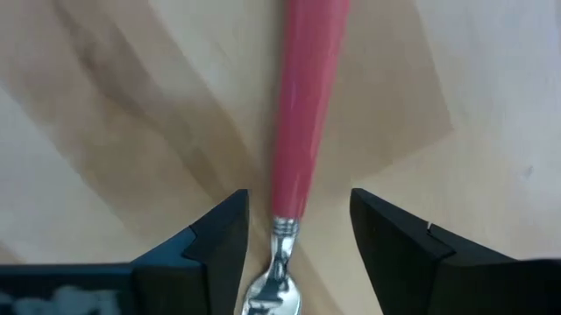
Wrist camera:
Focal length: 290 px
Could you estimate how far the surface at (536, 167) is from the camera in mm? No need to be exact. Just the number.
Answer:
121
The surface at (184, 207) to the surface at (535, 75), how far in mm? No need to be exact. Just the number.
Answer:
145
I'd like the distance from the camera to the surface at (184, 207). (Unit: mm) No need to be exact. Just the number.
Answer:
115
